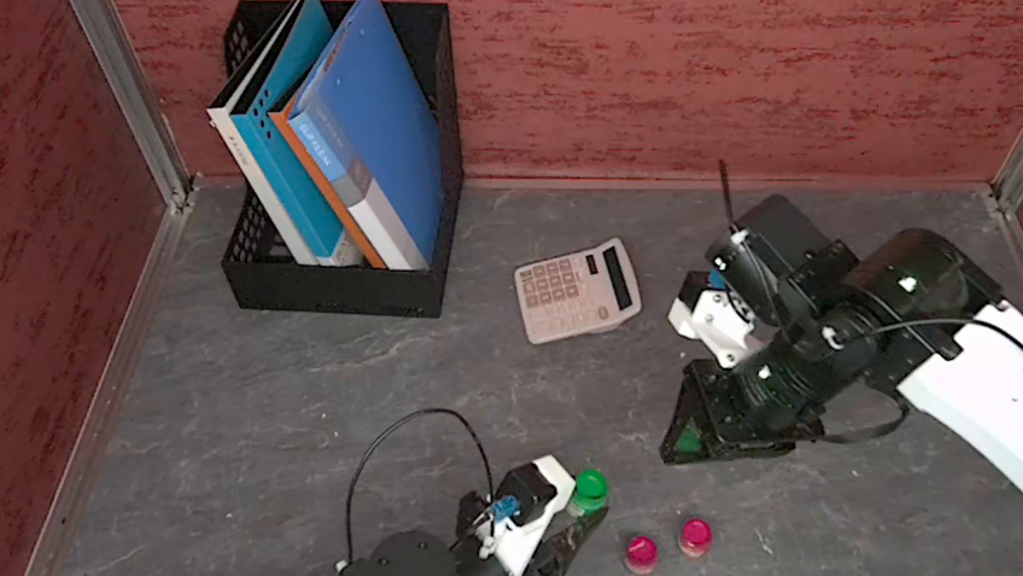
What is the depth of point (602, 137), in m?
1.202
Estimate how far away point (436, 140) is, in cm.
106.7
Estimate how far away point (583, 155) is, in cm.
123.3
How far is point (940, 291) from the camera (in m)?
0.480
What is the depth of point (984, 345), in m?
0.463
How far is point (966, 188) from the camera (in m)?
1.228
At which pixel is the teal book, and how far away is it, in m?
(304, 33), 0.963 m
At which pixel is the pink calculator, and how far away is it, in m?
(576, 294), 1.091 m
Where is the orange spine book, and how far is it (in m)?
(284, 120), 0.879 m
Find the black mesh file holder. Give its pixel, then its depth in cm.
(261, 257), 113.7 cm
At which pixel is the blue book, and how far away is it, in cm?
(370, 123), 106.3 cm
